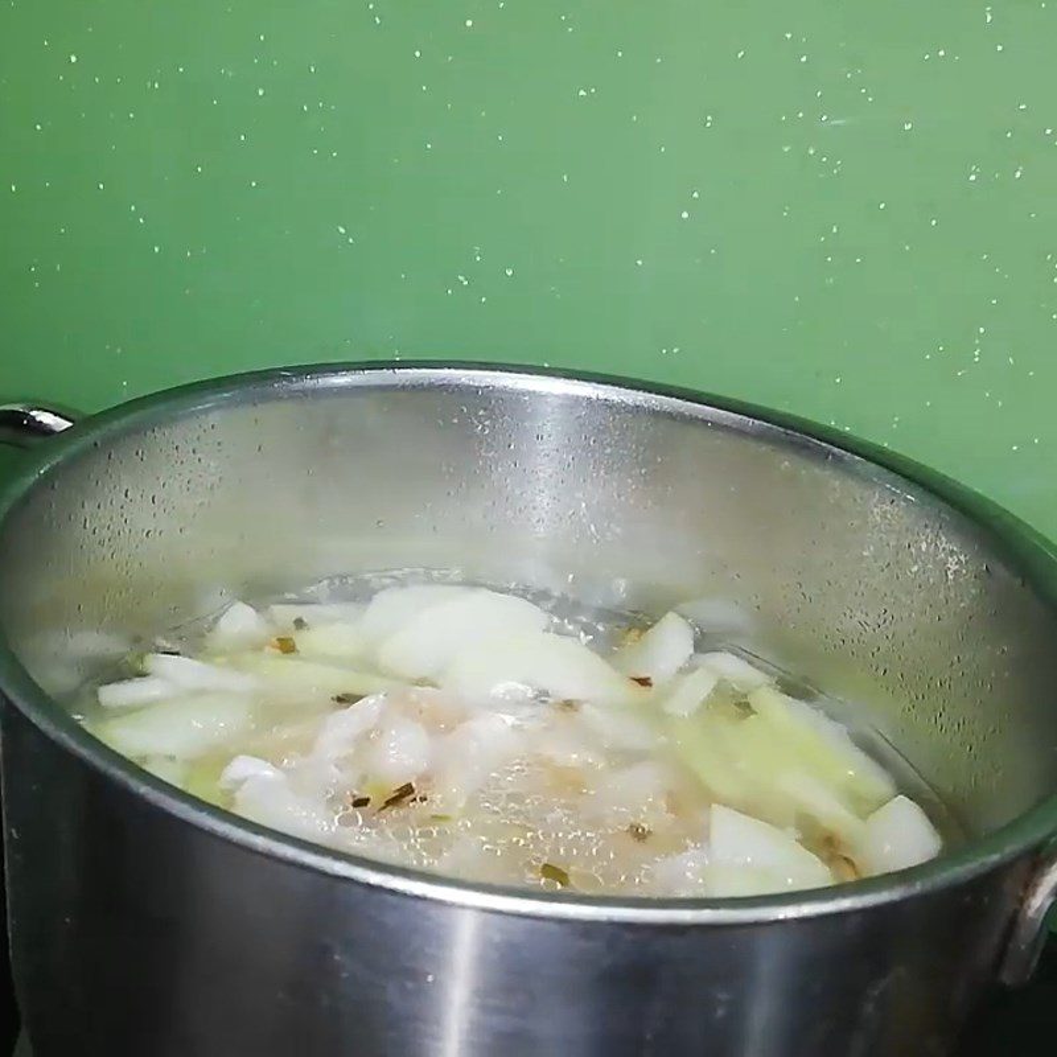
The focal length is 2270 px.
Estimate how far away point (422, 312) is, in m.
0.523
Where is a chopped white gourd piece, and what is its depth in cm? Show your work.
Location: (538, 671)
Edges: (451, 663), (641, 687)
Span in pixels = √((641 − 451)² + (687 − 663)²) = 192 px
Real span ≈ 4.2 cm
Depth = focal length × real span / span in pixels = 2270 × 4.2 / 192 = 49.7 cm
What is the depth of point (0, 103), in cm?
53.4
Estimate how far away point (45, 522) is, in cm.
44.4
